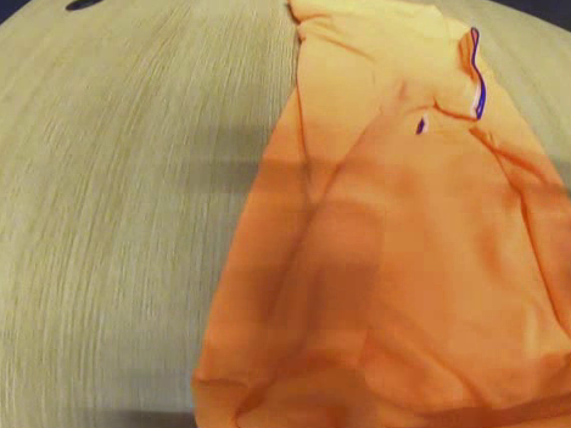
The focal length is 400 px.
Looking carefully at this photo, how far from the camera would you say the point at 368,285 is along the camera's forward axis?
20.1cm

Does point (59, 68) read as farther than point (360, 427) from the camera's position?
Yes

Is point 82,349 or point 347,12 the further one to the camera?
point 347,12

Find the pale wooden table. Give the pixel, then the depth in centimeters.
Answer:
[33, 243], 21.5 centimeters

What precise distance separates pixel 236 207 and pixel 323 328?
0.321 feet

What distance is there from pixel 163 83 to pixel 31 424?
0.978 ft

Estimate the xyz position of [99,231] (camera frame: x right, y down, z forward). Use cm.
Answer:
(-11.4, 0.7, 22.1)

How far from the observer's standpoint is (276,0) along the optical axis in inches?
16.52

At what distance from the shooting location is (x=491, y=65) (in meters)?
0.370

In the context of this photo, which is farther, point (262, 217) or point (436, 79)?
point (436, 79)

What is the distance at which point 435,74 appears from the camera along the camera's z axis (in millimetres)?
323

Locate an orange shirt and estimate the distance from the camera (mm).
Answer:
[399,269], 210 mm

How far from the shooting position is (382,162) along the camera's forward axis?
0.835ft

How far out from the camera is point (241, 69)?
0.317 m

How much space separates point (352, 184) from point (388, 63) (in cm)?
17.1

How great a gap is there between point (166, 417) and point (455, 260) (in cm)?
19.1

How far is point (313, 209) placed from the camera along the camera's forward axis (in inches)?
9.15

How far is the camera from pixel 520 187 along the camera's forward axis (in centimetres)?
25.7

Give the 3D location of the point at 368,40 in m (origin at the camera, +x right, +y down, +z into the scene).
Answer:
(0.074, -0.199, 0.346)
